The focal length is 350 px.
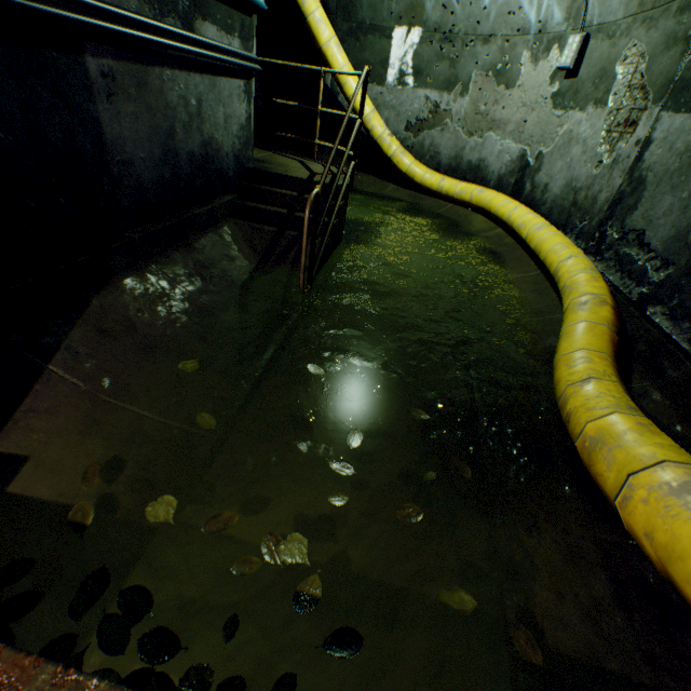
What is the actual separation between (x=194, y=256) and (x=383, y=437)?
2550mm

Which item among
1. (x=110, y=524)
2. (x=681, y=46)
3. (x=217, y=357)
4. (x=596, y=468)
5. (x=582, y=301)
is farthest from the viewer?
(x=681, y=46)

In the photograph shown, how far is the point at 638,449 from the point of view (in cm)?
162

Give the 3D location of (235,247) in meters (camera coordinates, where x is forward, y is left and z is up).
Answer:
(3.97, 1.26, 1.12)

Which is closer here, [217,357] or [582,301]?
[217,357]

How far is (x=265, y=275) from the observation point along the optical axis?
385cm

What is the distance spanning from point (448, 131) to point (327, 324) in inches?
253

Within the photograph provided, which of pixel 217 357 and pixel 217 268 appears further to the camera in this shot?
pixel 217 268

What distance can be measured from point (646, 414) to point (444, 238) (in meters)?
4.58

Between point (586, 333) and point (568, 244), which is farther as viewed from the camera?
point (568, 244)

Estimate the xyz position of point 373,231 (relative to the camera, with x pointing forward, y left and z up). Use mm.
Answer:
(6426, -512, 2118)

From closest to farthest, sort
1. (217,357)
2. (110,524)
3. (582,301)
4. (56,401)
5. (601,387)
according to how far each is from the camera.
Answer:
(110,524)
(56,401)
(601,387)
(217,357)
(582,301)

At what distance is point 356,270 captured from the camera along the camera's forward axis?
482 cm

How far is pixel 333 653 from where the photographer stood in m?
1.26

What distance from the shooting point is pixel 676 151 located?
10.7 feet

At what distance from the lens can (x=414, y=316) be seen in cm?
397

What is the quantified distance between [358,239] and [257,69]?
2.67 m

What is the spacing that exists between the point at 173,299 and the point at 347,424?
1.82m

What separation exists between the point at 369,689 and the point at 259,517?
87 centimetres

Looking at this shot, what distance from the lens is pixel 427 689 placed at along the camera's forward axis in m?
1.41

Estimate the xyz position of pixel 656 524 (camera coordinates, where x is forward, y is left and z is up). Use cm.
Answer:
(134, -120, -69)

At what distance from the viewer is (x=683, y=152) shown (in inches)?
125
